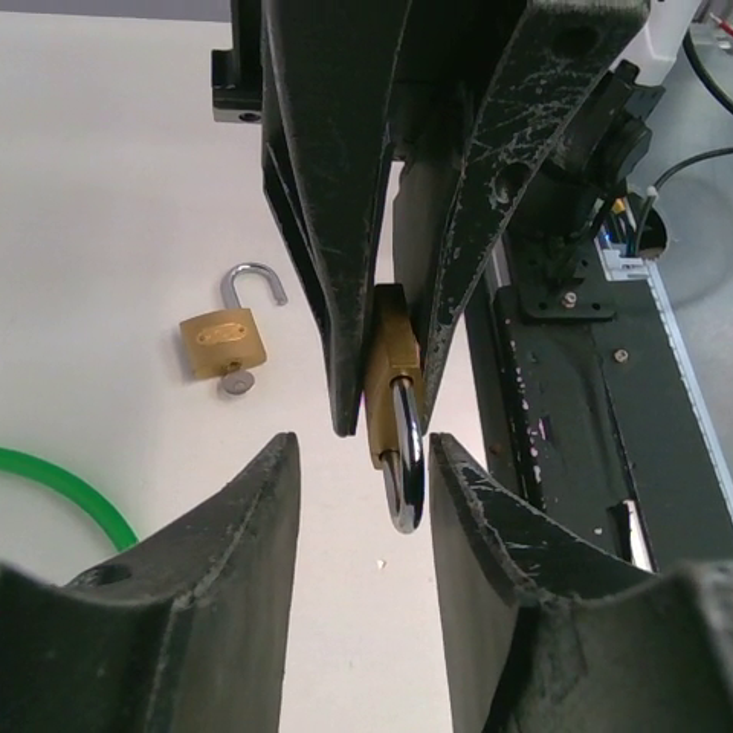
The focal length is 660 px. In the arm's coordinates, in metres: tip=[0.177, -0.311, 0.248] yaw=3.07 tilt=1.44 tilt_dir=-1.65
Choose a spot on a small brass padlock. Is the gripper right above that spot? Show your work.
Small brass padlock: at (222, 336)
Where the gripper would land: (364, 448)
Error right in the picture ≈ -0.078 m
Error up in the picture ≈ 0.177 m
Picture right, in the arm's axes = (cos(yaw), sin(yaw)) = (cos(3.07), sin(3.07)) = (-0.997, 0.072)
Picture up, in the arm's axes = (-sin(yaw), cos(yaw)) = (-0.072, -0.997)
Move = error right × picture right + error up × picture up = -0.078 × (-0.997, 0.072) + 0.177 × (-0.072, -0.997) = (0.065, -0.182) m
Target = tip + move = (0.177, -0.311) + (0.065, -0.182) = (0.242, -0.493) m
Length of the move = √(0.065² + (-0.182)²) = 0.193 m
Lined up (within 0.02 m)? 0.193 ≥ 0.02, so no
